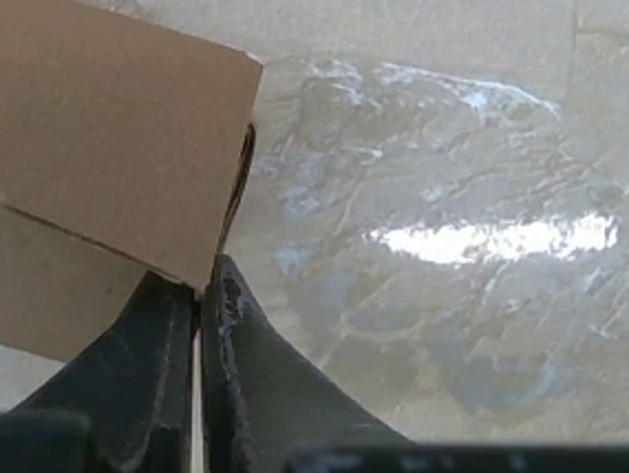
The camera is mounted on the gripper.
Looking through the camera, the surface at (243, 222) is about 24.4 centimetres away.
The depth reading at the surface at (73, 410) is 8.1 centimetres.
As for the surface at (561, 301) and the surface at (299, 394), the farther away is the surface at (561, 301).
